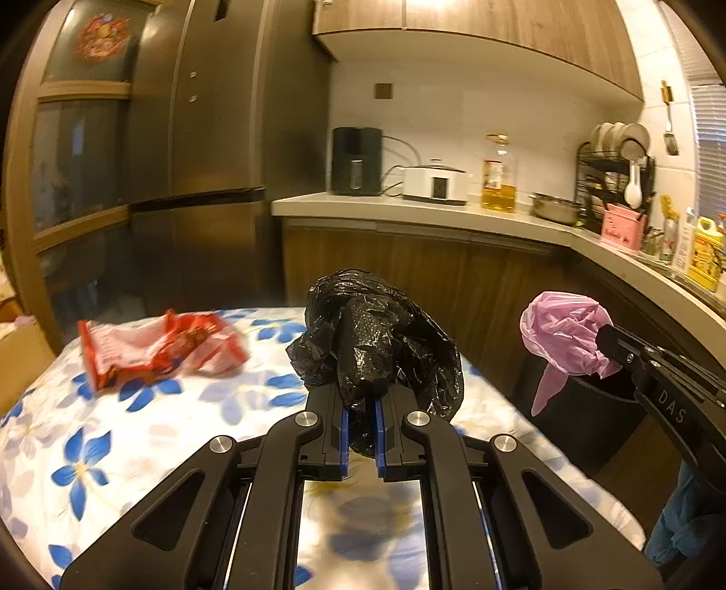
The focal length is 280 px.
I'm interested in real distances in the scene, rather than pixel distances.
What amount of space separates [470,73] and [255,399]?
5.156ft

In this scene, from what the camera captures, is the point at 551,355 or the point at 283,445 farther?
the point at 551,355

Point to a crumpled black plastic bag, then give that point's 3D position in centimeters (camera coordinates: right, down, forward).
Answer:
[377, 336], at (0.6, 1.4, 10.0)

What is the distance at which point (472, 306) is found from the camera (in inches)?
35.16

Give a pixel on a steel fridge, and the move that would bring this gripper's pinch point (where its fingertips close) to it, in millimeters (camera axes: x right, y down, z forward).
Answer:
[204, 136], offset (-502, -548, 558)

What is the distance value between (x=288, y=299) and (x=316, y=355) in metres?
0.949

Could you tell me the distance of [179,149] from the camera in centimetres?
71.9

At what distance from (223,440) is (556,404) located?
32.3cm

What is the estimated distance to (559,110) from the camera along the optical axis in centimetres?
94.2

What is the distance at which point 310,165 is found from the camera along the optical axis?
44.42 inches

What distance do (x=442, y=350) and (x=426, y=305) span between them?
820mm

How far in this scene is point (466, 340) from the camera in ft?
3.108

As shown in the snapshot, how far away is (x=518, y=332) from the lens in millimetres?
896

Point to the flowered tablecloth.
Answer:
(136,436)

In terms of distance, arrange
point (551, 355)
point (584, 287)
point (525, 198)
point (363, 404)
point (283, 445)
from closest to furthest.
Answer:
point (283, 445) < point (363, 404) < point (551, 355) < point (584, 287) < point (525, 198)

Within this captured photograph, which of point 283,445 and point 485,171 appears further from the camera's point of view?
point 485,171

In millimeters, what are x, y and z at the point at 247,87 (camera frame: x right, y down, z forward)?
(-337, -622, 609)

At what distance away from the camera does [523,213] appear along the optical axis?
3.537 ft

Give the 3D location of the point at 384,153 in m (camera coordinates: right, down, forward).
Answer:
(0.113, -0.702, 1.246)

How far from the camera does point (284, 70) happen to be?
2.330 ft
